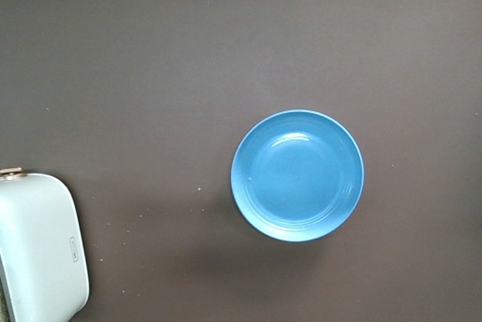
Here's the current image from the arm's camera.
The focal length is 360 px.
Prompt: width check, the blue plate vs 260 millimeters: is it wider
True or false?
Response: False.

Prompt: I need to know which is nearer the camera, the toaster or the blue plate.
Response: toaster

